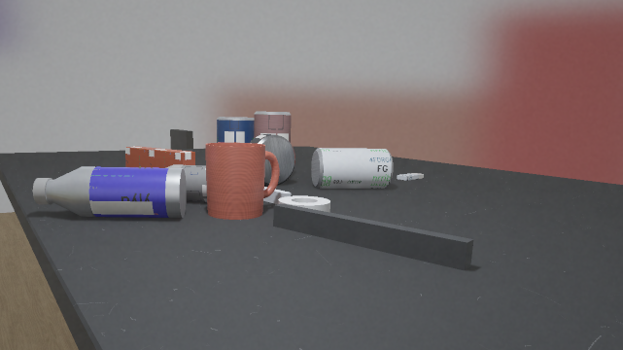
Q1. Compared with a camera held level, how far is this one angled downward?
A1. Approx. 7°

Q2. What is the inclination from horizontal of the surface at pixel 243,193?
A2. Approx. 88°

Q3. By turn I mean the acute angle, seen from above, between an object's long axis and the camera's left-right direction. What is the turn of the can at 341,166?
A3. Approx. 13°

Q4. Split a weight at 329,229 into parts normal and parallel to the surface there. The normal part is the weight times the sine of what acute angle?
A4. Approx. 0°

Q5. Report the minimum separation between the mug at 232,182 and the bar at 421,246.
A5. Approx. 0.04 m

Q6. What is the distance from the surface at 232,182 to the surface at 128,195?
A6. Approx. 0.11 m

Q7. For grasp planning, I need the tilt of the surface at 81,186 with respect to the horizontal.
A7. Approx. 68°

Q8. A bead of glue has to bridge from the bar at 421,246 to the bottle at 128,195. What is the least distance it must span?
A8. Approx. 0.10 m

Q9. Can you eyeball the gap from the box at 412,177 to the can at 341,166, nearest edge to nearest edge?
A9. Approx. 0.10 m

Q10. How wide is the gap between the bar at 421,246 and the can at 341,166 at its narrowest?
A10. Approx. 0.24 m

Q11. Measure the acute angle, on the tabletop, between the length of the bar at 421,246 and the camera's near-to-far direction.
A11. Approx. 53°

